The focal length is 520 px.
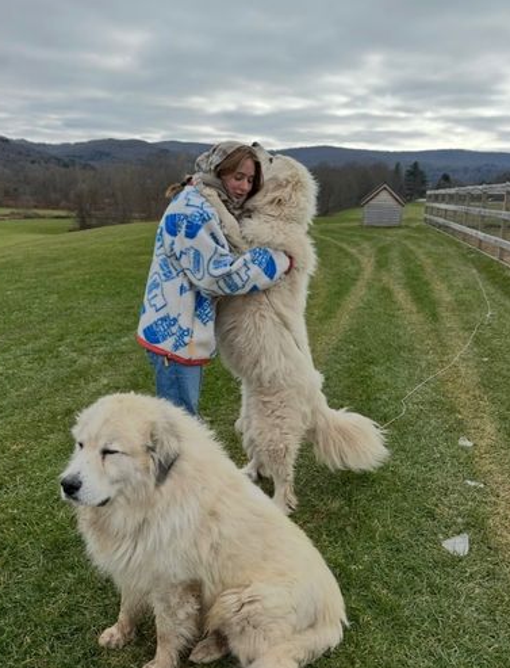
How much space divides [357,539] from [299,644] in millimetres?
1296

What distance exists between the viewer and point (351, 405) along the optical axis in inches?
244

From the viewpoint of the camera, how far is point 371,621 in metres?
3.09

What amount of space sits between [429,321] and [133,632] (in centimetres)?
807

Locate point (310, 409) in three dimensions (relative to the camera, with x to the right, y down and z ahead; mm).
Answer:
(432, 586, 4100)

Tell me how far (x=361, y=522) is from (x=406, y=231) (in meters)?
25.5

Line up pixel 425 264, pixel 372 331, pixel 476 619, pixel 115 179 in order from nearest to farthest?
pixel 476 619 → pixel 372 331 → pixel 425 264 → pixel 115 179

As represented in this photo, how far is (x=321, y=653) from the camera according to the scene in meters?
2.71

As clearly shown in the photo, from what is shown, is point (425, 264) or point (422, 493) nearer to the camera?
point (422, 493)

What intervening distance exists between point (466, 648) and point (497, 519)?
1.29m

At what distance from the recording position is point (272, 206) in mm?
3695

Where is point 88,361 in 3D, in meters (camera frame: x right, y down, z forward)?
(-2.57, 0.41, 7.93)

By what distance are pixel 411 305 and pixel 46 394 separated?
300 inches

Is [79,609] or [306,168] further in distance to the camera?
[306,168]

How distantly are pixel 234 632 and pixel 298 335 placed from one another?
2.06m

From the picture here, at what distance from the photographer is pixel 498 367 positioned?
23.2 ft

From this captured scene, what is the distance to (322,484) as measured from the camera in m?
4.51

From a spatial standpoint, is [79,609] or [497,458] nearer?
[79,609]

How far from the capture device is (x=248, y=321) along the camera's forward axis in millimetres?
3819

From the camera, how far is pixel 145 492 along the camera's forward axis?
2.54m

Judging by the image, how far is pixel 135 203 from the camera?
2393 inches

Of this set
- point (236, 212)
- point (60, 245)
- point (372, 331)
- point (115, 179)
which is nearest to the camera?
point (236, 212)

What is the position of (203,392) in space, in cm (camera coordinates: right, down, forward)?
(-66, 73, 664)
